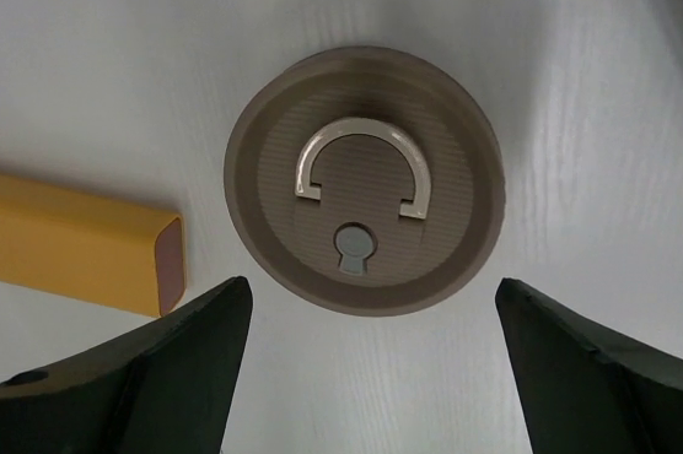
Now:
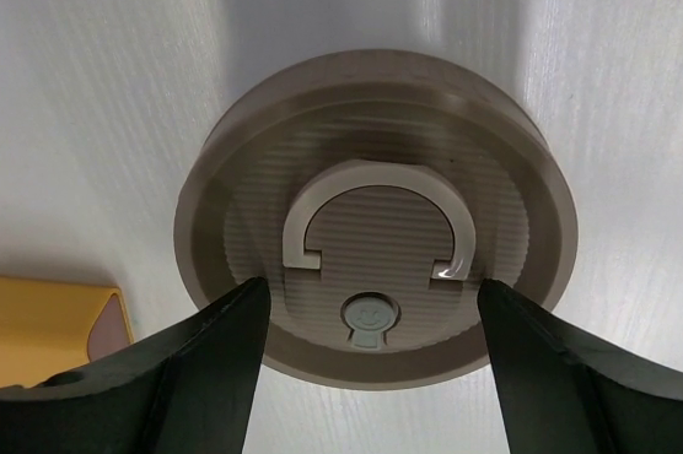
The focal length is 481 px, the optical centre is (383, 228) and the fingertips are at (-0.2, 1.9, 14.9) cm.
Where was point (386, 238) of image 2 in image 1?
[367, 177]
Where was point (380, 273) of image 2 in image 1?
[363, 206]
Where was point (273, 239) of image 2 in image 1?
[290, 174]
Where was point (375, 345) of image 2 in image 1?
[358, 271]
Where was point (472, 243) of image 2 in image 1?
[428, 188]
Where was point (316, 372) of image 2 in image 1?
[312, 292]
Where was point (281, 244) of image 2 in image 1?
[294, 178]
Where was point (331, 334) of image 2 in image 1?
[325, 257]
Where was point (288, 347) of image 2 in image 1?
[292, 267]
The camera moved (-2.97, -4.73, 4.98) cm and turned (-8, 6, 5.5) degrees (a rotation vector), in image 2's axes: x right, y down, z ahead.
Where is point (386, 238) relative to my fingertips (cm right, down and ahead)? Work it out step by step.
Same point in image 1: (367, 177)
Lens distortion: small
Without the rotation = (367, 177) rotated by (8, -6, -5.5) degrees = (307, 111)
Parallax in y = 111 − 238 = -127 px
Pixels from centre = 111 − 228 = -117 px
Depth = (focal length × move down − pixels from centre × move ahead) / parallax = (481 × (-4.73) − (-117) × 4.98) / (-127) = (-2275.13 − (-582.66)) / (-127) = -1692.47 / (-127) = 13.3 cm
Right of the camera = (x − centre x) × depth / focal length = (386 − 383) × 13.3 / 481 = 0.1 cm
Down from the camera = (y − centre y) × depth / focal length = (238 − 228) × 13.3 / 481 = 0.3 cm
From the fingertips = (right, down, depth) − fingertips = (0.1, 0.3, 13.3) − (-0.2, 1.9, 14.9) = (0.3, -1.6, -1.6) cm
Between the fingers? no
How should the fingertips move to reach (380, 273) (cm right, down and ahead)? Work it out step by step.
Same point in image 1: (363, 206)
Lens distortion: small
Without the rotation = (363, 206) rotated by (8, -6, -5.5) degrees = (306, 142)
Parallax in y = 142 − 273 = -131 px
Pixels from centre = 142 − 228 = -86 px
Depth = (focal length × move down − pixels from centre × move ahead) / parallax = (481 × (-4.73) − (-86) × 4.98) / (-131) = (-2275.13 − (-428.28)) / (-131) = -1846.85 / (-131) = 14.1 cm
Right of the camera = (x − centre x) × depth / focal length = (380 − 383) × 14.1 / 481 = -0.1 cm
Down from the camera = (y − centre y) × depth / focal length = (273 − 228) × 14.1 / 481 = 1.3 cm
From the fingertips = (right, down, depth) − fingertips = (-0.1, 1.3, 14.1) − (-0.2, 1.9, 14.9) = (0.1, -0.6, -0.8) cm
Between the fingers? maybe
